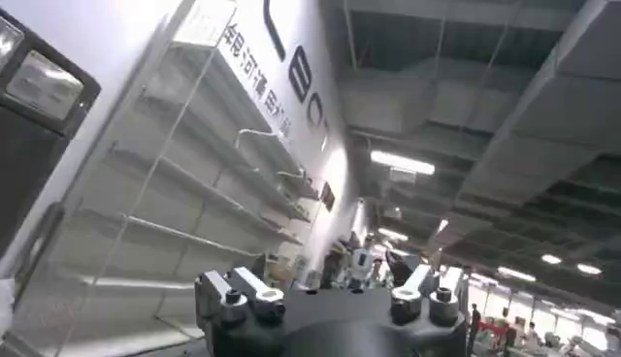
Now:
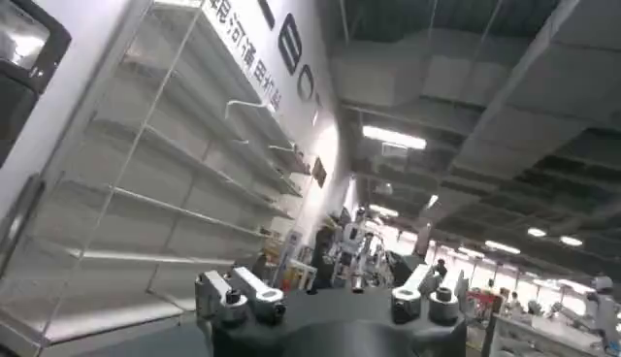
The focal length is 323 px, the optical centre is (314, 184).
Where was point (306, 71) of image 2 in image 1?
[315, 99]
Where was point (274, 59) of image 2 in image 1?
[284, 89]
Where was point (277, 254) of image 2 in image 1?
[285, 280]
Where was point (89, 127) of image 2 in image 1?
[108, 158]
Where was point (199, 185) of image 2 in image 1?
[209, 212]
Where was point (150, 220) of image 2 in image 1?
[161, 246]
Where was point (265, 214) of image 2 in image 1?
[273, 240]
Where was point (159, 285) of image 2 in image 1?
[166, 312]
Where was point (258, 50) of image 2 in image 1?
[269, 81]
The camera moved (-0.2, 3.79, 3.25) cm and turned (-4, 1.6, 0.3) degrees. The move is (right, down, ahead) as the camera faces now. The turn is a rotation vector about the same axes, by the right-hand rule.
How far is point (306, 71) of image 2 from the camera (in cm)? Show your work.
Same point in image 1: (315, 99)
Lens distortion: small
Corrected for the turn = (315, 99) rotated by (4, -1.6, -0.3) degrees = (305, 74)
Parallax in y = 74 - 71 = 3 px, too small to triangulate
Depth ≈ 441.9 cm
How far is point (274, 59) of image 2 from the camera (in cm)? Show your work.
Same point in image 1: (284, 89)
Lens distortion: small
Corrected for the turn = (284, 89) rotated by (4, -1.6, -0.3) degrees = (273, 64)
Parallax in y = 64 - 59 = 5 px, too small to triangulate
Depth ≈ 352.5 cm
